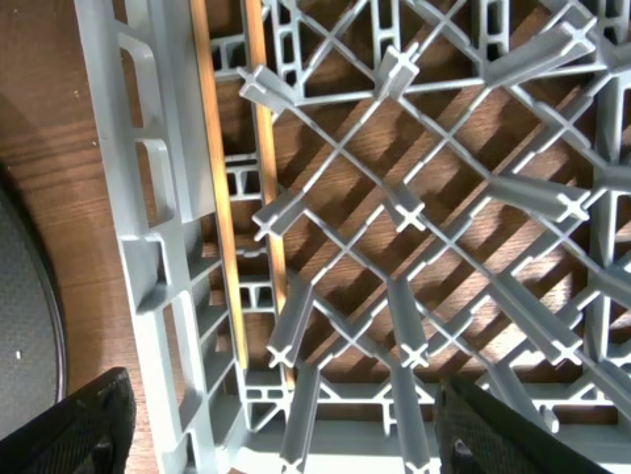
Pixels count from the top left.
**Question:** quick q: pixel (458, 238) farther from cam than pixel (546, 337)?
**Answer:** Yes

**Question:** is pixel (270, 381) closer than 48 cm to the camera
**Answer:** Yes

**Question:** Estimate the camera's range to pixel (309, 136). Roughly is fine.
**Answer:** It's about 24 cm away.

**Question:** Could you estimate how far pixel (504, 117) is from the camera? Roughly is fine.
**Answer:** Approximately 23 cm.

